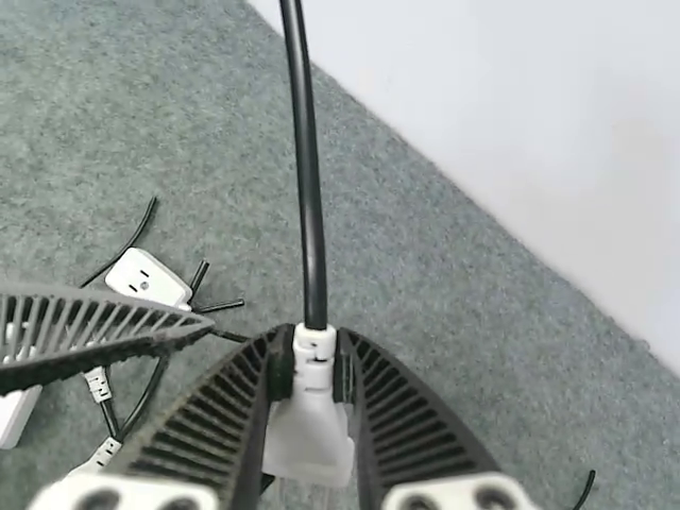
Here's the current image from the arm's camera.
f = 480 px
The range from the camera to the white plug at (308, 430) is 11.9 cm.
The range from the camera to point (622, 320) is 46.0 cm.
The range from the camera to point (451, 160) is 45.0 cm.
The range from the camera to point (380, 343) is 37.9 cm.
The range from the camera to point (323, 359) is 11.3 cm.
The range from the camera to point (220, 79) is 41.8 cm.
